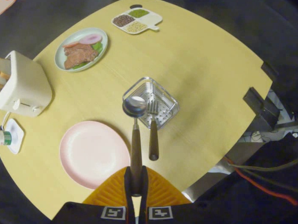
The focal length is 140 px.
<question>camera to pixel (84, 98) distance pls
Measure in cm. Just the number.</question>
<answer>36.4</answer>
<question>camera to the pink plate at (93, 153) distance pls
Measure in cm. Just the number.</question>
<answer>32.8</answer>
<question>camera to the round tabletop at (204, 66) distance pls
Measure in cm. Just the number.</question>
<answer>37.5</answer>
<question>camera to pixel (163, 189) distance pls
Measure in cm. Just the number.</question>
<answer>9.5</answer>
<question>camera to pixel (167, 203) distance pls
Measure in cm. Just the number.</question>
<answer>7.5</answer>
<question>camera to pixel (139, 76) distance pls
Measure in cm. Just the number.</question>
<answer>37.5</answer>
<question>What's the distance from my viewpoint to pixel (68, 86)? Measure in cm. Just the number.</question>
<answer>37.1</answer>
